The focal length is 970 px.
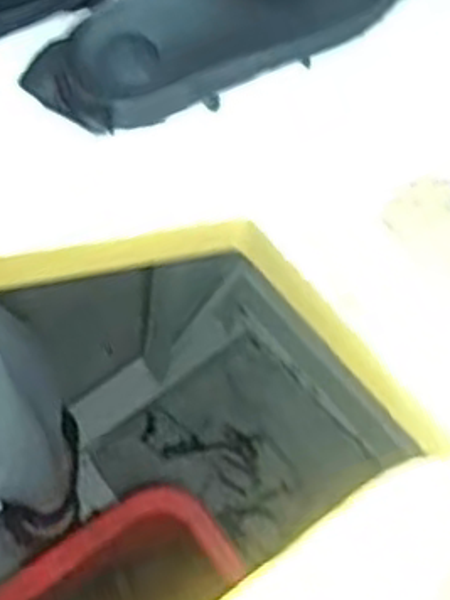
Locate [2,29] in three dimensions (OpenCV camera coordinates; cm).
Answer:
(-12.6, -15.4, 53.0)

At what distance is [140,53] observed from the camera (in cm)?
52.6

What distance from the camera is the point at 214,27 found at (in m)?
0.531

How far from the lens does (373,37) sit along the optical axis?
1.822ft

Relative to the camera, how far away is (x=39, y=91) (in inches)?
20.50

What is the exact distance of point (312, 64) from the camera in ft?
1.788

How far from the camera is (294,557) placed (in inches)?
5.68

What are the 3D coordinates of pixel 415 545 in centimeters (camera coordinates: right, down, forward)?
(2.5, 3.3, 14.1)

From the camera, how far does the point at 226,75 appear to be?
1.697 feet

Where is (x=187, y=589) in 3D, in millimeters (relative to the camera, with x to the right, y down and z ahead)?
(-37, 269, 947)

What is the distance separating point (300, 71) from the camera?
543 millimetres

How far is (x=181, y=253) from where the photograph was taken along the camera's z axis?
1.678 ft
